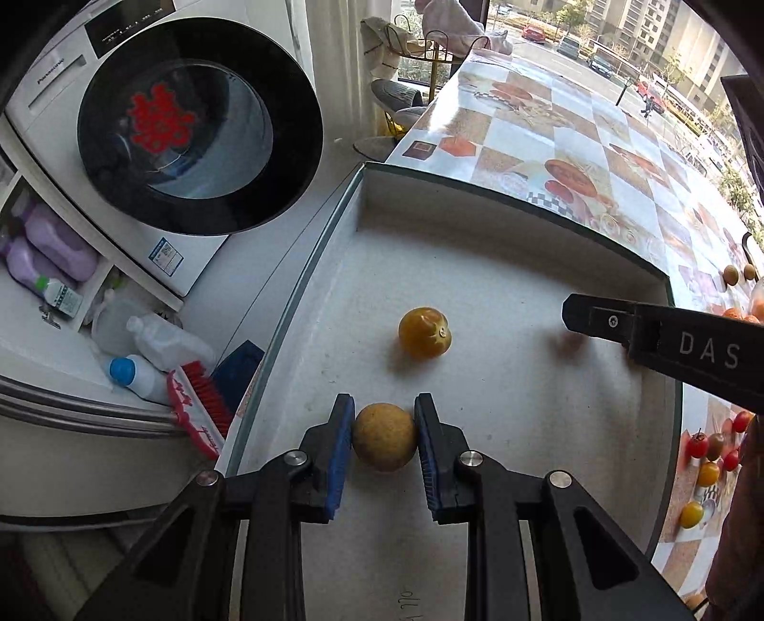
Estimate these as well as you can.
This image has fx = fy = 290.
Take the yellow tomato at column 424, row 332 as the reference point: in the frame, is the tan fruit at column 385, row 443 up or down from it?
down

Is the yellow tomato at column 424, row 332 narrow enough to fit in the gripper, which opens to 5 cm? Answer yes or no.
Yes.

